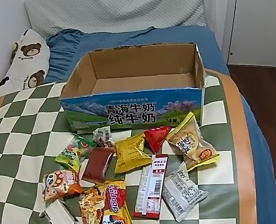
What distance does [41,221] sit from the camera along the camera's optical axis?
1.551 feet

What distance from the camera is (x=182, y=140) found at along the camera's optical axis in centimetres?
49.1

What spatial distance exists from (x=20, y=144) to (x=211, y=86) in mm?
543

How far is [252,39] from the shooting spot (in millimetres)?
1868

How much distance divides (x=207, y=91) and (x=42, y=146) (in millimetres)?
446

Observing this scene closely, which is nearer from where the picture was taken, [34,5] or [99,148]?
[99,148]

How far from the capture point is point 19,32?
1.590m

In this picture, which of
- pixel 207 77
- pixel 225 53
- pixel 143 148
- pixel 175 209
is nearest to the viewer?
pixel 175 209

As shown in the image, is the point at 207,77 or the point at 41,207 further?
the point at 207,77

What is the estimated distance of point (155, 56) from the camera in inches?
26.58

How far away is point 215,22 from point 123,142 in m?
1.603

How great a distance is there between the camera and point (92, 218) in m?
0.428

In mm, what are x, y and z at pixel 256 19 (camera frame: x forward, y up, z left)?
(1726, 848, -961)

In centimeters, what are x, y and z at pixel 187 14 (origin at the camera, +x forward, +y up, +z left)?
(167.5, 77.1, -35.2)

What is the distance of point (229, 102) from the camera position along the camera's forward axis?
0.539 metres

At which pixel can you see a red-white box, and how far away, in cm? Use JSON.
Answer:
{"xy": [153, 187], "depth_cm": 44.4}

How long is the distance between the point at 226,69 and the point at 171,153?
37.72 inches

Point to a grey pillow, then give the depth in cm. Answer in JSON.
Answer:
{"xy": [115, 8], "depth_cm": 167.4}

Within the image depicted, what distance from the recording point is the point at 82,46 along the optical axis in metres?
1.653

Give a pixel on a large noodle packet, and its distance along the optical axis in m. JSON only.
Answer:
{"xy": [111, 219], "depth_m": 0.415}
